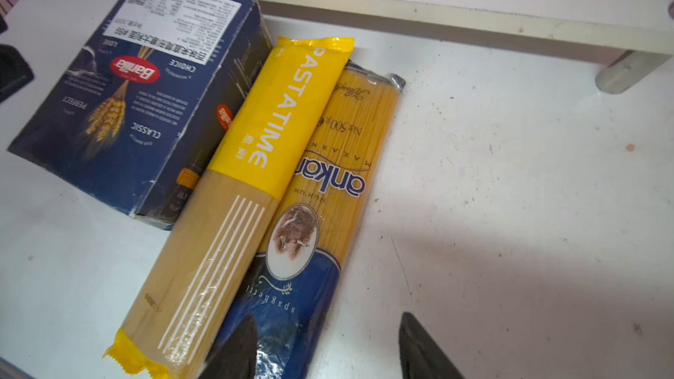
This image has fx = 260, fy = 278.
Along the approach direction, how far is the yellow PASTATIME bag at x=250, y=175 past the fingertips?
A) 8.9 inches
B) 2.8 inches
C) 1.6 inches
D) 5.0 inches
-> D) 5.0 inches
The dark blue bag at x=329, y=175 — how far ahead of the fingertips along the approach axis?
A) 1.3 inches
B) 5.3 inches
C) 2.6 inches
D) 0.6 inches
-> B) 5.3 inches
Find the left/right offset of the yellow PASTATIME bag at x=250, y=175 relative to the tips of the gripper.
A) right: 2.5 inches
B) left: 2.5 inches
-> B) left: 2.5 inches
